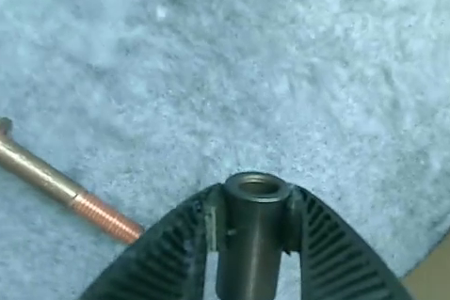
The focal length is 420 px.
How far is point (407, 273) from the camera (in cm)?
18.0
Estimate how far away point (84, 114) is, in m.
0.16
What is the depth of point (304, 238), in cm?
10.5
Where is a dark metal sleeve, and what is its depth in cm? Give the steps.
Position in the image: (265, 230)
Edge pixels: (224, 239), (283, 243)
Size in pixels = √((283 − 224)² + (243 − 239)²) = 59 px
Physical size ≈ 1.6 cm
Depth = focal length × physical size ÷ size in pixels = 420 × 1.6 ÷ 59 = 11.4 cm
